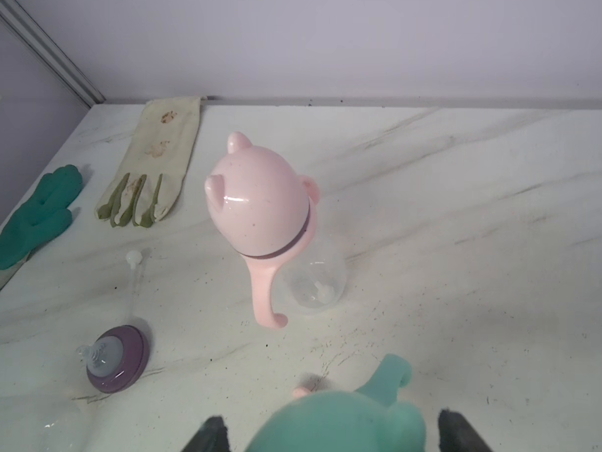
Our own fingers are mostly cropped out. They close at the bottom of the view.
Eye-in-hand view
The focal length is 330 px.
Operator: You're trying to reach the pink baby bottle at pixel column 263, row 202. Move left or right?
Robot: left
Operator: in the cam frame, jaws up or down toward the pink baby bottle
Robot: up
